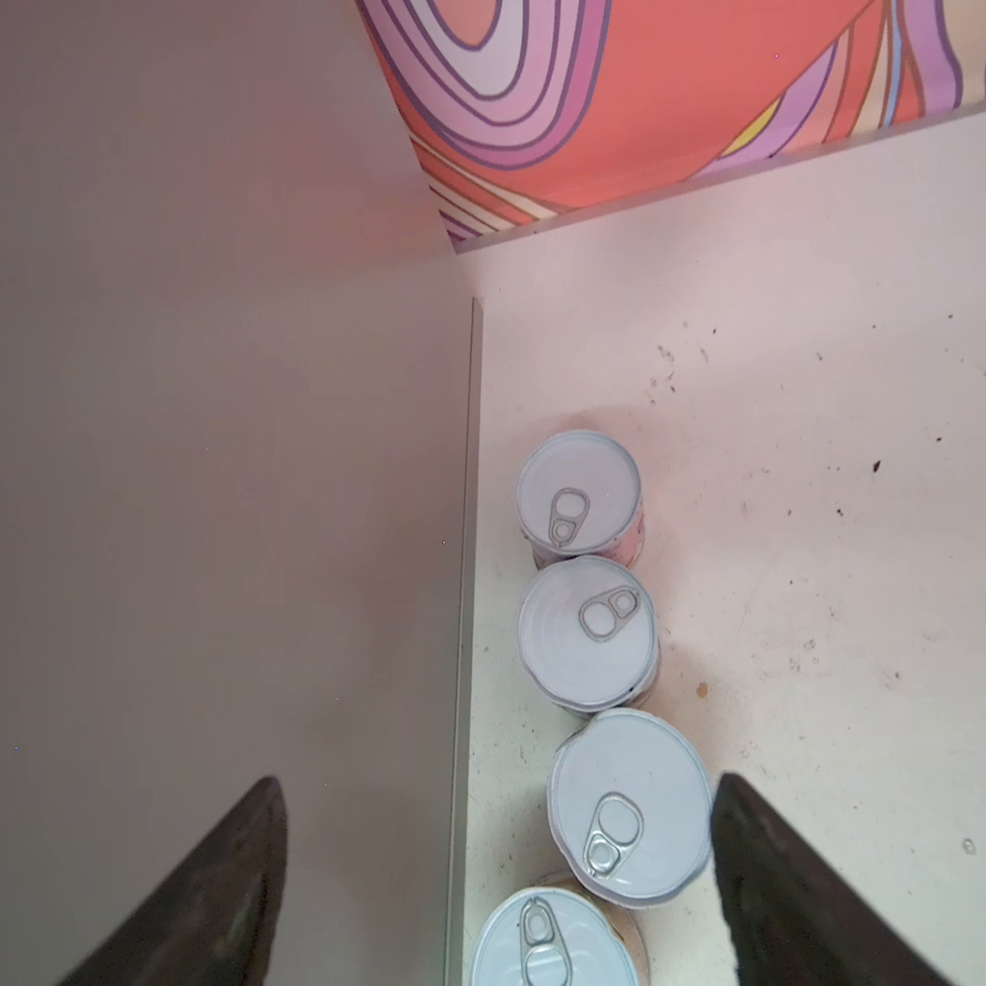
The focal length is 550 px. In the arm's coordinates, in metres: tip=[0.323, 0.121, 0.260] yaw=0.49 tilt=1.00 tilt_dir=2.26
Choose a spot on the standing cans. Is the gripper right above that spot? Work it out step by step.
Standing cans: at (585, 631)
Spot straight below the gripper: (604, 810)
Offset right in the picture ≈ -0.002 m
Offset up in the picture ≈ 0.077 m
Picture right, in the arm's axes = (cos(yaw), sin(yaw)) = (cos(0.49), sin(0.49)) = (0.882, 0.471)
Picture up, in the arm's axes = (-sin(yaw), cos(yaw)) = (-0.471, 0.882)
Move = offset right · picture right + offset up · picture up = -0.002 · (0.882, 0.471) + 0.077 · (-0.471, 0.882) = (-0.038, 0.067) m
New position = tip + move = (0.323, 0.121) + (-0.038, 0.067) = (0.285, 0.188) m
Distance to move = √((-0.038)² + 0.067²) = 0.077 m
Lined up (within 0.02 m)? 0.077 ≥ 0.02, so no
